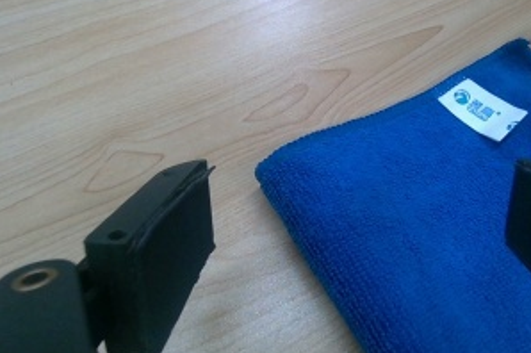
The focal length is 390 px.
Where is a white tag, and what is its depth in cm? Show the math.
Position in the image: (485, 113)
Edges: (447, 91), (512, 128)
Size in pixels = √((512 − 447)² + (128 − 91)²) = 75 px
Real size ≈ 3.4 cm
Depth = focal length × real size / size in pixels = 390 × 3.4 / 75 = 17.7 cm
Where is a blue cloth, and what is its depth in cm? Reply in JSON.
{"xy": [387, 189], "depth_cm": 15.0}
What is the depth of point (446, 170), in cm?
16.4
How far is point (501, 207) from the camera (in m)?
0.156
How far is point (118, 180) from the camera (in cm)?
15.1
